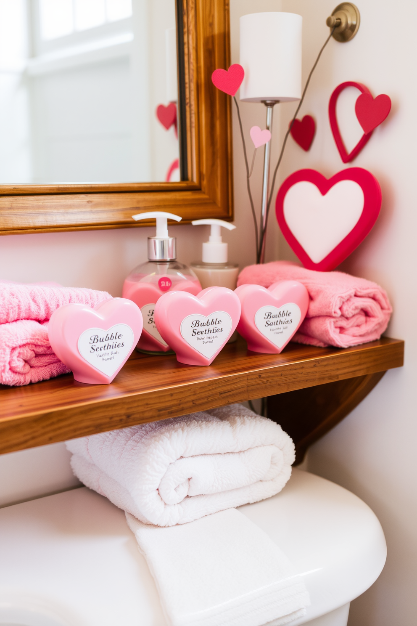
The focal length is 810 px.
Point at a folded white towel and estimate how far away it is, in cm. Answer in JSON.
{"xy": [187, 464], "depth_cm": 95.5}
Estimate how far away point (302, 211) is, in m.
1.128
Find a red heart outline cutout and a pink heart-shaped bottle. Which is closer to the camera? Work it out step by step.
Red heart outline cutout: at (324, 188), depth ≈ 110.6 cm
Pink heart-shaped bottle: at (95, 338), depth ≈ 87.4 cm
Depths: 87.4 < 110.6
Answer: pink heart-shaped bottle
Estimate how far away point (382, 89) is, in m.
1.057
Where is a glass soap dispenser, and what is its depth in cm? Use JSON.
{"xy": [157, 279], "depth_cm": 101.5}
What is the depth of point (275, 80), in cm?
105.7
